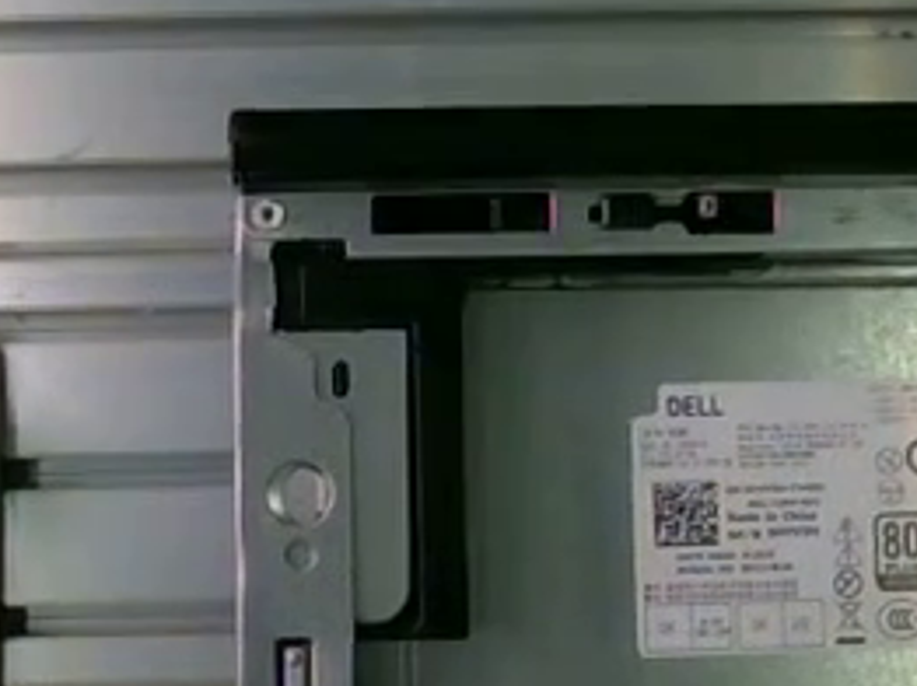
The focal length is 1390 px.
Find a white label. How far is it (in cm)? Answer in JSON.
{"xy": [806, 512], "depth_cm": 21.6}
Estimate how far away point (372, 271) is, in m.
0.207
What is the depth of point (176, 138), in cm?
37.8
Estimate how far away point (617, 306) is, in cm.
21.7
